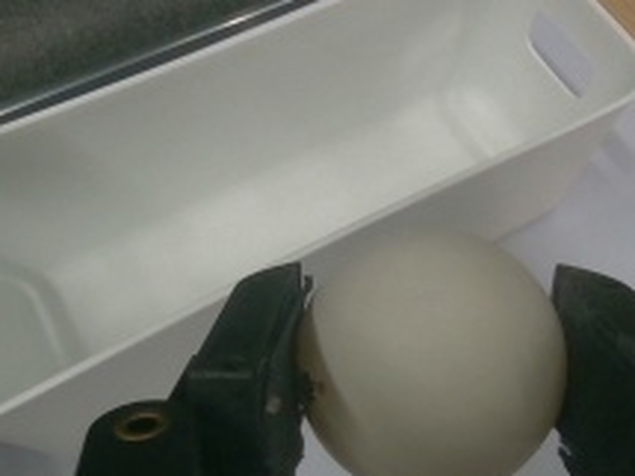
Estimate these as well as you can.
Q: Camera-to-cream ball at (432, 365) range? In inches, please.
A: 3.1
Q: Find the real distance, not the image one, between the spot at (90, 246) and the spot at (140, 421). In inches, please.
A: 9.6
